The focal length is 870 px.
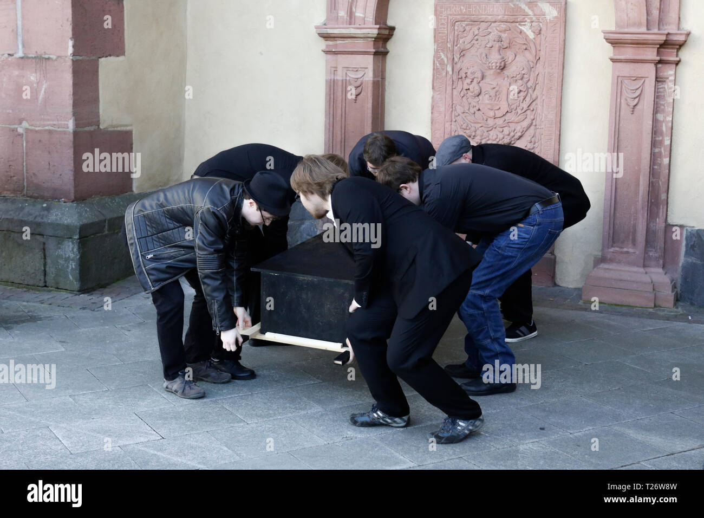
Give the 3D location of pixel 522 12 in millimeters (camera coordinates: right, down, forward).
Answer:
(1347, -1945, 6891)

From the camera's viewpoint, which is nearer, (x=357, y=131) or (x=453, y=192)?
(x=453, y=192)

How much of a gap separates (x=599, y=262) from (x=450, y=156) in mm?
2281

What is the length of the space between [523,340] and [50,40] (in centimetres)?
423

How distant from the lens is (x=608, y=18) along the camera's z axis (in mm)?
6668

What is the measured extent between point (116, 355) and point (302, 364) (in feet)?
3.77

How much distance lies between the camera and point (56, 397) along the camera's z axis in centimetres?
459

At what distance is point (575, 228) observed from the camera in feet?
22.9

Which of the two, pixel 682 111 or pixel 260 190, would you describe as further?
pixel 682 111

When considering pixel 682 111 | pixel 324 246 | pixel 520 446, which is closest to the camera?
pixel 520 446

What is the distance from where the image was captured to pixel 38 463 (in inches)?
148

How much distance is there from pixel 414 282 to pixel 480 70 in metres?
3.73

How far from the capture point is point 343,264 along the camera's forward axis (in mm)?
4566

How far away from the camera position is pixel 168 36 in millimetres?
7781

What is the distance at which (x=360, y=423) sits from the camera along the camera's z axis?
4.23m

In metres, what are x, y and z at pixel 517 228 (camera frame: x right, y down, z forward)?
(0.88, -0.16, 4.64)

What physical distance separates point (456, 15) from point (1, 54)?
3.66 meters

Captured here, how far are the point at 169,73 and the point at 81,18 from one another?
120 cm

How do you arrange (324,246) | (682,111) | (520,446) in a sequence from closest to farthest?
(520,446) → (324,246) → (682,111)

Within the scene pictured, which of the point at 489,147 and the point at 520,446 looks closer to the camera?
the point at 520,446

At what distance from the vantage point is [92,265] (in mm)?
6898

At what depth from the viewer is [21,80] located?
6883 millimetres

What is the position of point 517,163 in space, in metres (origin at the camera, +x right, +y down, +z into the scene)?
(1.03, -0.59, 5.43)
